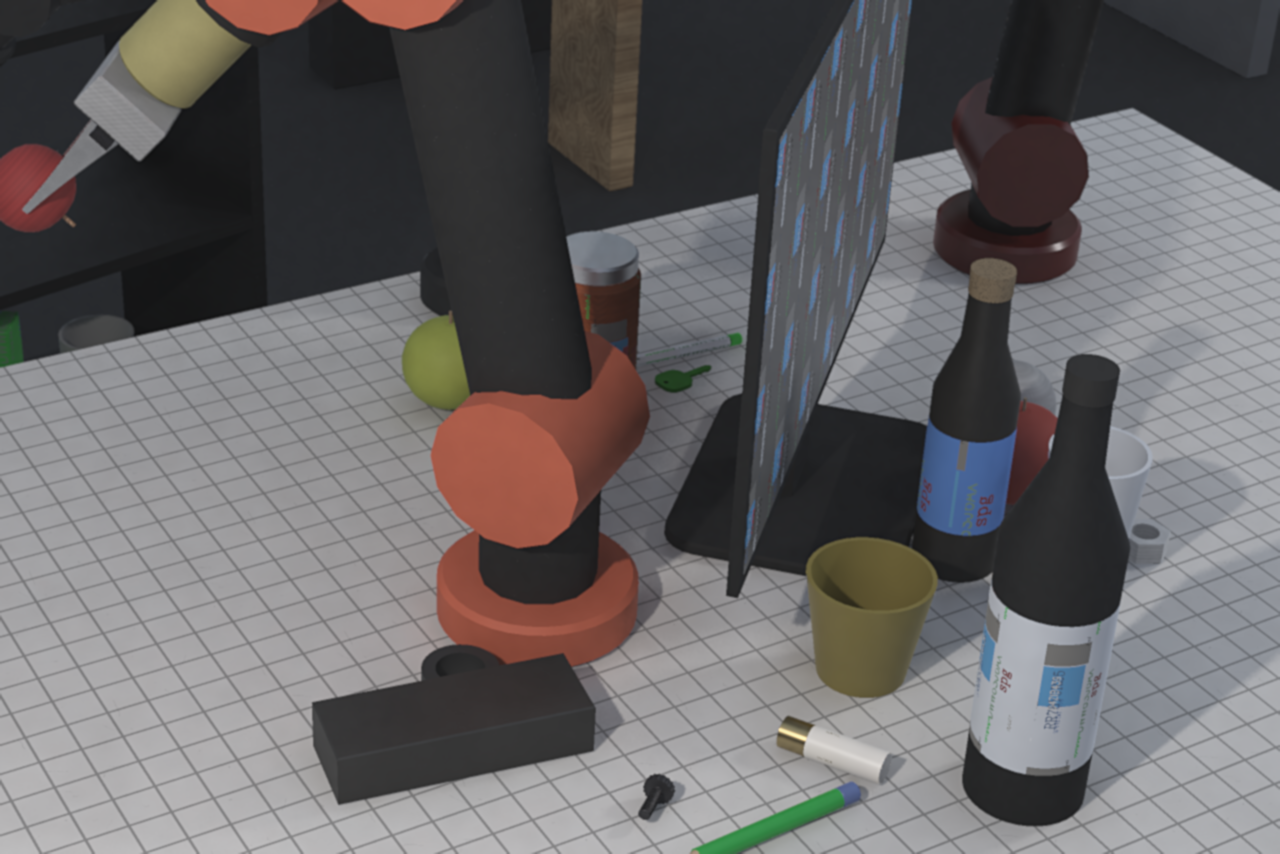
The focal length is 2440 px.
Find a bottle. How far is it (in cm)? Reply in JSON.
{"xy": [971, 435], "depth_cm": 163.4}
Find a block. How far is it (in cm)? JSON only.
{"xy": [452, 727], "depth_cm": 147.8}
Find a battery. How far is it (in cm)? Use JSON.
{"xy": [834, 749], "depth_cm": 150.7}
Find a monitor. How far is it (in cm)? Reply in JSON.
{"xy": [810, 322], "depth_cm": 162.3}
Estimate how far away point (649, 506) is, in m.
1.760
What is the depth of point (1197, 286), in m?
2.092
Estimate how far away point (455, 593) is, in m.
1.598
